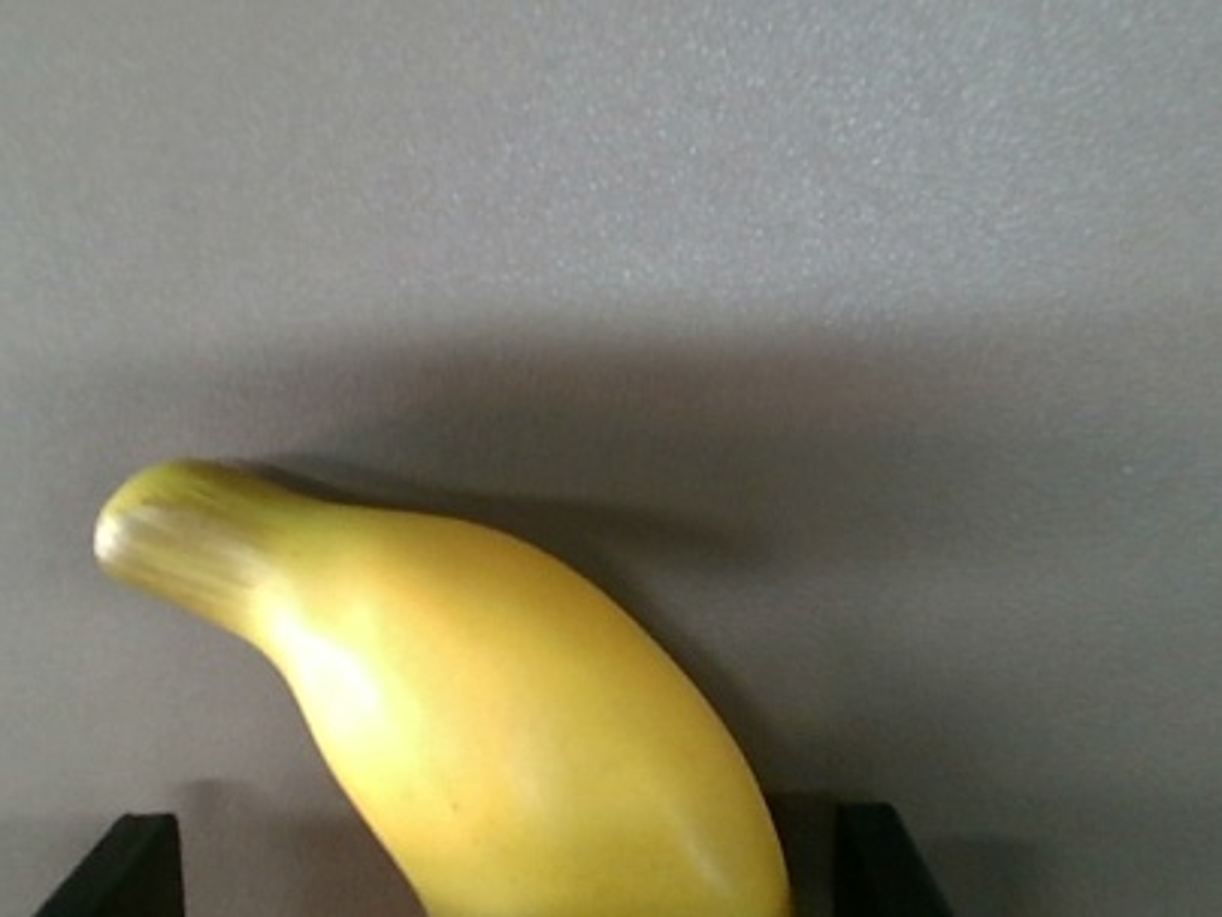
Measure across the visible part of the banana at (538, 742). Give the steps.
Physical span ≈ 3.8 cm
Edges: (389, 852), (662, 651)
Apparent span = √((662 - 389)² + (852 - 651)²) = 339 px
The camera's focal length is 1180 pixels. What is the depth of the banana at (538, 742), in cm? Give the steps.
Depth = focal length × physical span / apparent span = 1180 × 3.8 / 339 = 13.2 cm
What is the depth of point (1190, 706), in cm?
14.3
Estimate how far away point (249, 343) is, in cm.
15.2
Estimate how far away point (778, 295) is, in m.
0.14
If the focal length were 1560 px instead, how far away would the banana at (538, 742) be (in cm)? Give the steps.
Depth = focal length × physical span / apparent span = 1560 × 3.8 / 339 = 17.5 cm
